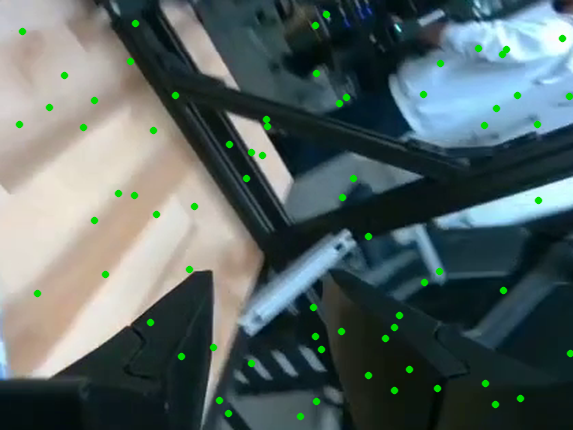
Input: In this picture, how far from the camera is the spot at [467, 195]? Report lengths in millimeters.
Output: 434 millimetres
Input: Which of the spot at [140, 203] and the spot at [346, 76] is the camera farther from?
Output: the spot at [346, 76]
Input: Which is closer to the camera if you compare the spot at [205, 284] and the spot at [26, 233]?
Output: the spot at [205, 284]
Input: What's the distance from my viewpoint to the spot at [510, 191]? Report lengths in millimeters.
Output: 421 millimetres
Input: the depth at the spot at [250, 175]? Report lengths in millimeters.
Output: 528 millimetres
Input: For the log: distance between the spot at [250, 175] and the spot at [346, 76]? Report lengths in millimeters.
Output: 2484 millimetres
